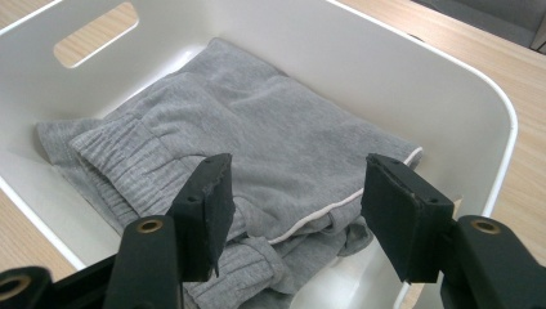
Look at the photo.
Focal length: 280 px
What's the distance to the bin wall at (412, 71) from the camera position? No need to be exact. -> 184 millimeters.
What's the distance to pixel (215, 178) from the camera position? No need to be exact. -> 82 millimeters.
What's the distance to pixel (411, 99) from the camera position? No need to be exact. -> 198 millimeters.
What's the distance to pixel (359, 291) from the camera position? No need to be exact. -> 191 millimeters.
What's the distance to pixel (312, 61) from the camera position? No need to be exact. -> 230 millimeters.
